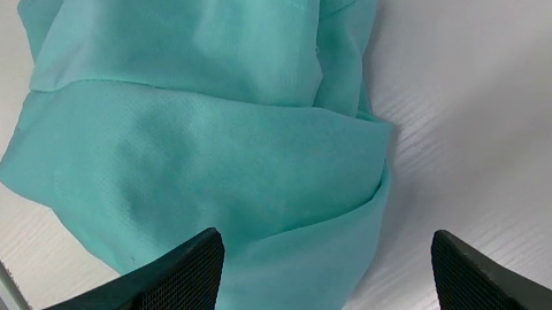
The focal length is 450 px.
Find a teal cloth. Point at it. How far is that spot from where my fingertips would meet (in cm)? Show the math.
Where the fingertips would meet: pixel (324, 238), depth ~ 14.9 cm
Teal cloth: pixel (197, 101), depth ~ 18.1 cm
Ahead = object depth - fingertip depth = 18.1 - 14.9 = 3.2 cm
Right of the fingertips ~ -5.2 cm
Down from the fingertips ~ -5.1 cm
Distance = sqrt(ahead**2 + right**2 + down**2) = sqrt(3.2**2 + (-5.2)**2 + (-5.1)**2) = 8.0 cm
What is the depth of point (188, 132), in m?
0.181
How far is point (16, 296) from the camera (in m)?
0.332
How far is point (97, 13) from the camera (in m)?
0.204
